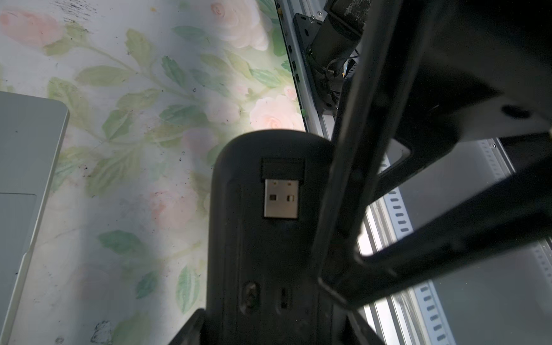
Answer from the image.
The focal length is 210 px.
Between the spot at (89, 247) and the black mouse at (257, 249), the object deeper in the scene is the spot at (89, 247).
Of the spot at (169, 188) and the spot at (145, 313), the shallower in depth is the spot at (145, 313).
Of the two, the spot at (164, 82) and the spot at (264, 63), the one nearest the camera is the spot at (164, 82).
From where the picture was taken, the spot at (37, 292) is about 5.7 inches away.
From the lens, the spot at (198, 275) is about 7.3 inches away.
